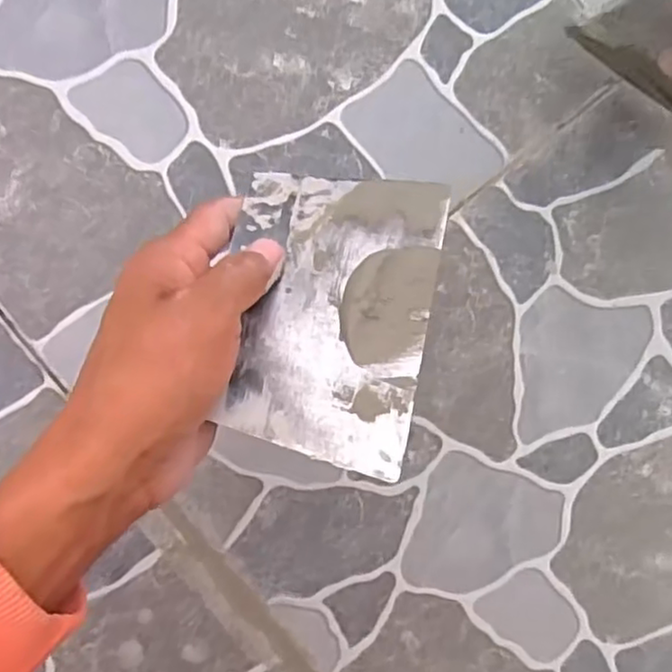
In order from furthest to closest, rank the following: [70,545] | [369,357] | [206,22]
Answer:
[206,22] > [369,357] > [70,545]

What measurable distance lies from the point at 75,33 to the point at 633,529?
466mm

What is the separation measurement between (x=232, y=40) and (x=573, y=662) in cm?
45.0

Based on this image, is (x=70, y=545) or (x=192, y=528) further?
(x=192, y=528)

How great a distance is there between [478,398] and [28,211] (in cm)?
29.9

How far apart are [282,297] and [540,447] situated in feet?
0.742

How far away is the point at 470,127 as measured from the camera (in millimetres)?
421

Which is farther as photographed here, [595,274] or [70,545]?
[595,274]

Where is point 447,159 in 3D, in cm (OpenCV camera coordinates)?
(7.0, -11.1, 42.0)

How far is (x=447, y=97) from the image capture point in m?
0.419

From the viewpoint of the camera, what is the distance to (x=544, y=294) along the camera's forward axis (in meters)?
0.429

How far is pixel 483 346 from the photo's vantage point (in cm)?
42.6

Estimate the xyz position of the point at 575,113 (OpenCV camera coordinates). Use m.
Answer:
(0.153, -0.142, 0.427)

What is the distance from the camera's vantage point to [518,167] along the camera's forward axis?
42.5 centimetres

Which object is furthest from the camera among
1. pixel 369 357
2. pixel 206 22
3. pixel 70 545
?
pixel 206 22

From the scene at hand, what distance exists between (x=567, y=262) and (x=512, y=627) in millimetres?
238

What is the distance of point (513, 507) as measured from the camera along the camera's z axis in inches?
16.92

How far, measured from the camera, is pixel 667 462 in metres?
0.438

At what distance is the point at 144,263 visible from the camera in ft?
0.872

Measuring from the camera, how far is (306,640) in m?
0.418

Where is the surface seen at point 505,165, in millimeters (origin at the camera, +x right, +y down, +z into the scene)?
(108, -108, 424)

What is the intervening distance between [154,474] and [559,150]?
324 millimetres

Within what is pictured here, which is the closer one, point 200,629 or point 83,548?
point 83,548
